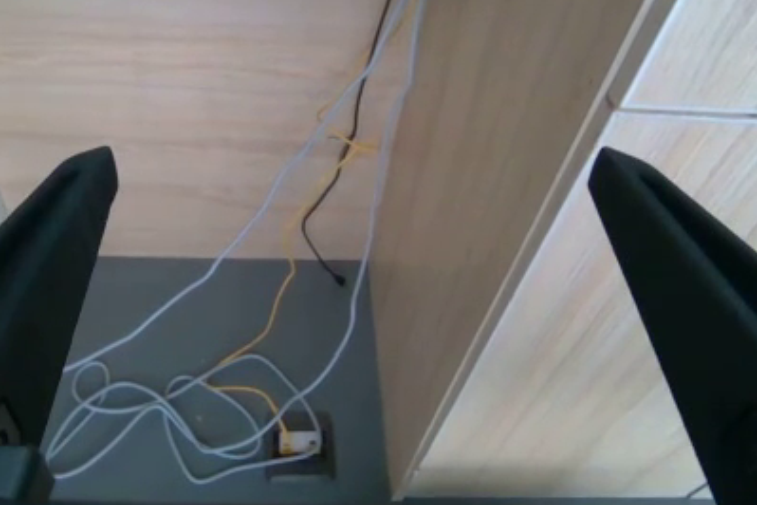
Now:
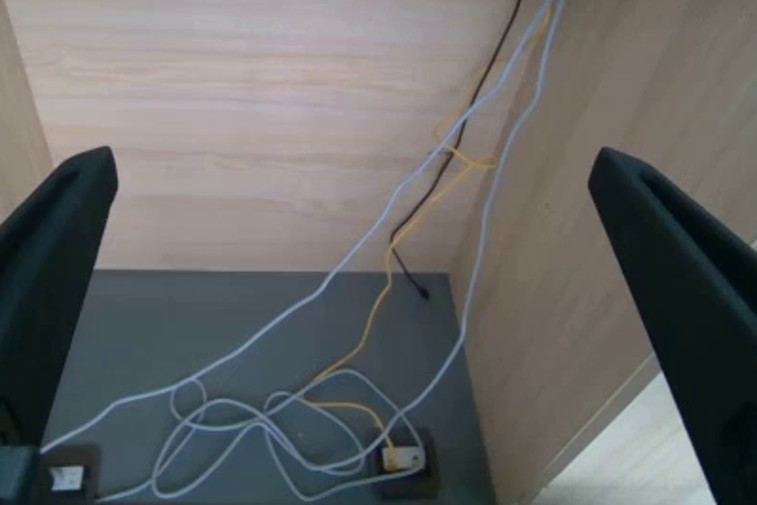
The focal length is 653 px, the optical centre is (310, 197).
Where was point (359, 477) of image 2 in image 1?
[254, 460]
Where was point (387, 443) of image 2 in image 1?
[281, 427]
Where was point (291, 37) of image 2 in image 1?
[171, 19]
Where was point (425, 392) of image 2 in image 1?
[329, 377]
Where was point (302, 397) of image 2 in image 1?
[204, 381]
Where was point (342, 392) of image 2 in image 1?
[244, 376]
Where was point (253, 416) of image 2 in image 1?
[152, 399]
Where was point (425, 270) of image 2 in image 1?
[339, 257]
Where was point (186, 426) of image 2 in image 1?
[85, 408]
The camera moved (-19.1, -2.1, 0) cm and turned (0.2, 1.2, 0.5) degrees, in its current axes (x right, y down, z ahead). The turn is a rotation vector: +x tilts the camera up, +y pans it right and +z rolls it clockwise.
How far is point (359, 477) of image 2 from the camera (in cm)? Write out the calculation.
In image 1: (254, 460)
Lens distortion: small
Corrected for the turn = (254, 460) rotated by (-0.2, -1.2, -0.5) degrees = (242, 464)
Parallax in x = 242 - 359 = -117 px
Pixels from centre = 242 - 310 = -68 px
Depth = (focal length * move right - pixels from centre * move ahead) / parallax = (653 * (-19.1) - (-68) * 0) / (-117) = (-12472.3 - 0) / (-117) = -12472.3 / (-117) = 106.6 cm
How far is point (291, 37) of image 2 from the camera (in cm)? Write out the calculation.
In image 1: (171, 19)
Lens distortion: small
Corrected for the turn = (171, 19) rotated by (-0.2, -1.2, -0.5) degrees = (155, 22)
Parallax in x = 155 - 291 = -136 px
Pixels from centre = 155 - 310 = -155 px
Depth = (focal length * move right - pixels from centre * move ahead) / parallax = (653 * (-19.1) - (-155) * 0) / (-136) = (-12472.3 - 0) / (-136) = -12472.3 / (-136) = 91.7 cm
